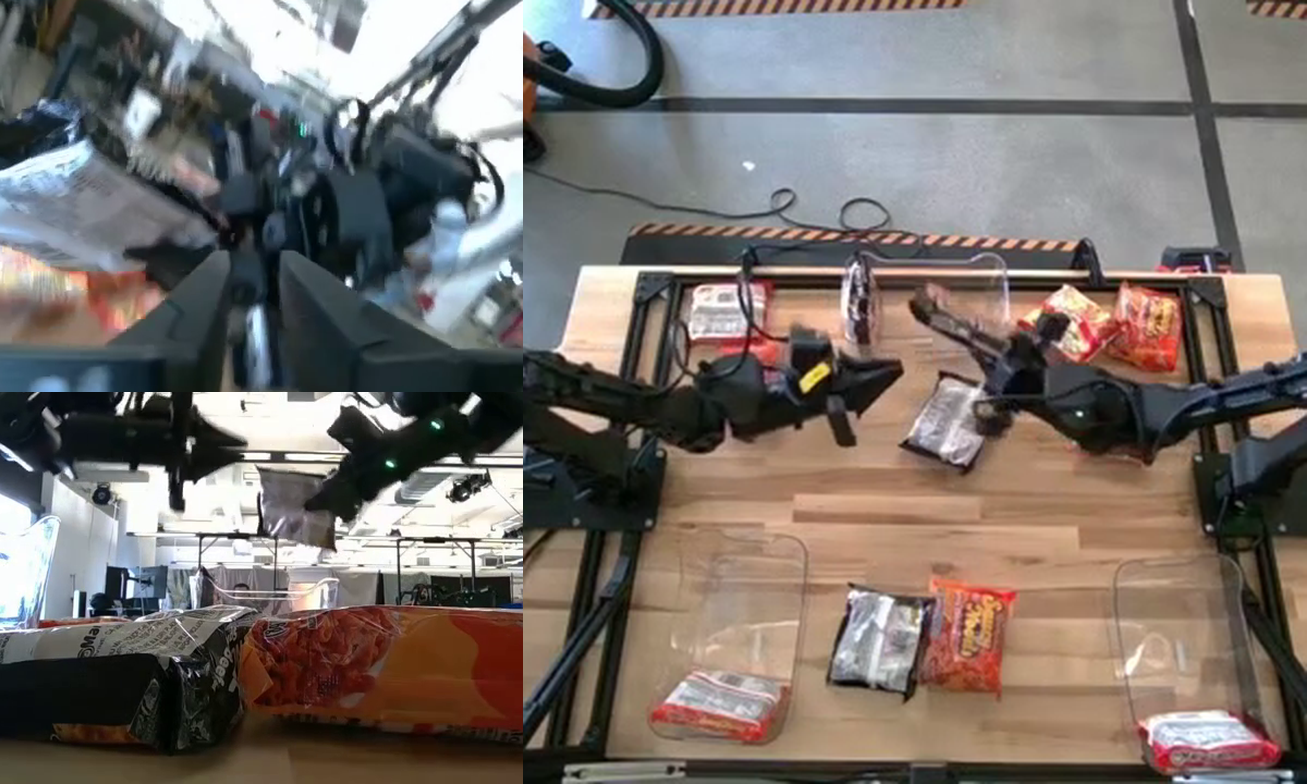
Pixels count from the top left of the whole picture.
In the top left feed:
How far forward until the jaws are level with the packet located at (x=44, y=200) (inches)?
2.0 in
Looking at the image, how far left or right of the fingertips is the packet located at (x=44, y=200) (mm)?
left by 83 mm
